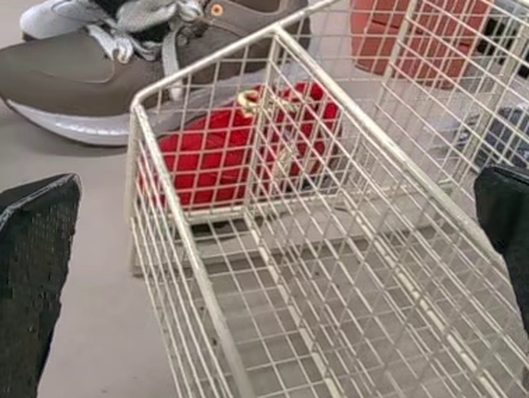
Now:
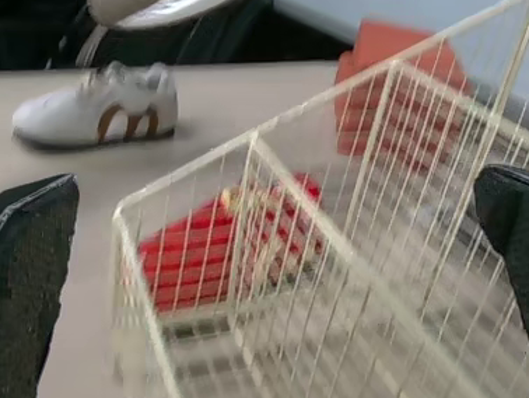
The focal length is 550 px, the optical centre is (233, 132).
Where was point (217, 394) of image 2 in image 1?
[236, 289]
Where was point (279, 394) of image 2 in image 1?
[296, 291]
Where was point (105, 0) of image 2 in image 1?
moved
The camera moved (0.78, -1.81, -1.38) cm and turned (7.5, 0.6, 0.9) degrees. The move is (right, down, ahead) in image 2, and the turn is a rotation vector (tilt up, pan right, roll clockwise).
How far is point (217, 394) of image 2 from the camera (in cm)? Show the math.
In image 1: (236, 289)
Lens distortion: small
Without the rotation = (236, 289) rotated by (-7.5, -0.6, -0.9) degrees = (233, 370)
Shift in y = 370 − 394 = -24 px
Pixels from centre = 370 − 132 = 238 px
Depth = (focal length × move down − pixels from centre × move ahead) / shift = (550 × (-1.81) − 238 × (-1.38)) / (-24) = (-995.5 − (-328.44)) / (-24) = -667.06 / (-24) = 27.8 cm
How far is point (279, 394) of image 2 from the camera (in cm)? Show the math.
In image 1: (296, 291)
Lens distortion: small
Without the rotation = (296, 291) rotated by (-7.5, -0.6, -0.9) degrees = (296, 371)
Shift in y = 371 − 394 = -23 px
Pixels from centre = 371 − 132 = 239 px
Depth = (focal length × move down − pixels from centre × move ahead) / shift = (550 × (-1.81) − 239 × (-1.38)) / (-23) = (-995.5 − (-329.82)) / (-23) = -665.68 / (-23) = 28.9 cm
